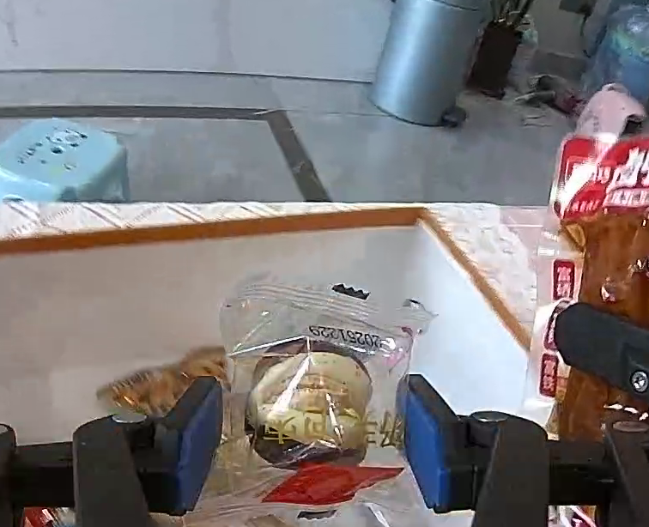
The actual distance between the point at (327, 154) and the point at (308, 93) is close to 0.30 m.
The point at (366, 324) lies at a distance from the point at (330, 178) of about 1.24 m.
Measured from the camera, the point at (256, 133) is 1.45 m away.
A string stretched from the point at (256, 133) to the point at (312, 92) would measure 0.31 m.
